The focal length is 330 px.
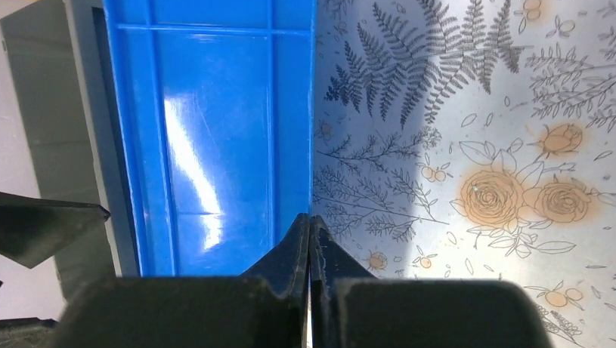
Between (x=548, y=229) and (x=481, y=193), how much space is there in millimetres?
46

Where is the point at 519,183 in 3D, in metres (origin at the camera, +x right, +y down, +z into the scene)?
(0.142, 0.006, 0.216)

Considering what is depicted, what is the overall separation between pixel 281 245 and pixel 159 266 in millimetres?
115

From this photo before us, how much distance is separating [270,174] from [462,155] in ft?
0.501

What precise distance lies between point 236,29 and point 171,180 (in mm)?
81

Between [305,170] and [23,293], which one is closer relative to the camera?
[305,170]

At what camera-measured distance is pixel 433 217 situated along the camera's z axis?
0.260 m

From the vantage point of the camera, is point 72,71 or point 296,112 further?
point 72,71

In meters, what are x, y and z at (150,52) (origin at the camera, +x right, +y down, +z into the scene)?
(-0.070, -0.054, 0.147)

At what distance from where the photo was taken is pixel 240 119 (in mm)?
156

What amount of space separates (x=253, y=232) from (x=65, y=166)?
0.440m

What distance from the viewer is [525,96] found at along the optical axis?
0.206m

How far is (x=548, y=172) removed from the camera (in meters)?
0.204

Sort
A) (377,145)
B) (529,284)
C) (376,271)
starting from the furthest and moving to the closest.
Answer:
(376,271) > (377,145) > (529,284)

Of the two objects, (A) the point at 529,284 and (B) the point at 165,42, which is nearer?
(B) the point at 165,42

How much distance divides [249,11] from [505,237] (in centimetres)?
21.9

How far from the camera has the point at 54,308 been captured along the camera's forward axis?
72.0 cm

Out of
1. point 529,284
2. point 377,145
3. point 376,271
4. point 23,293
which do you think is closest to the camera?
point 529,284

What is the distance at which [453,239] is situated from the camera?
252mm

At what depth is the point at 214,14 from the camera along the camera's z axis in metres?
0.143

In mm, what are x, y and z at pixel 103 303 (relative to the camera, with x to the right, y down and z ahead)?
(-21, 13, 33)

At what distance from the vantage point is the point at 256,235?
0.171 meters

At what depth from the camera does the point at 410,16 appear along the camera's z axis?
0.244 meters
